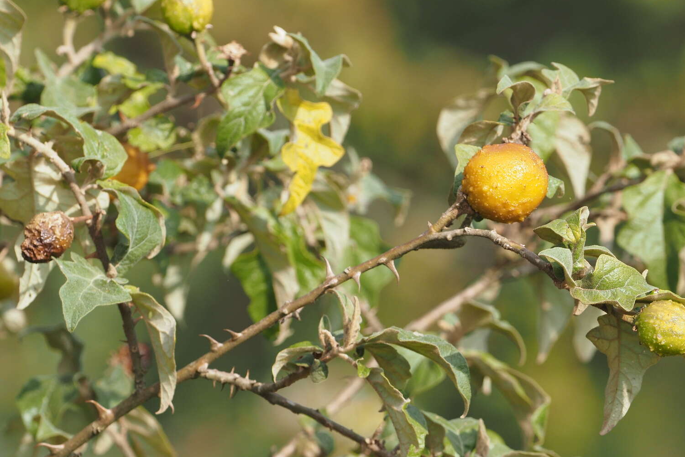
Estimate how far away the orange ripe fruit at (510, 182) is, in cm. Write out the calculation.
Opposite edges: (461, 182), (548, 182)
True size ≈ 3.7 cm
Size in the image = 548 − 461 = 87 px
Focal length ≈ 5450 px
Depth = focal length × true size / size in the image = 5450 × 3.7 / 87 = 231.8 cm
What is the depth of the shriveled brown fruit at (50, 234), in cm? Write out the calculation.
Opposite edges: (24, 236), (74, 236)
True size ≈ 2.2 cm
Size in the image = 74 − 24 = 50 px
Depth = focal length × true size / size in the image = 5450 × 2.2 / 50 = 239.8 cm
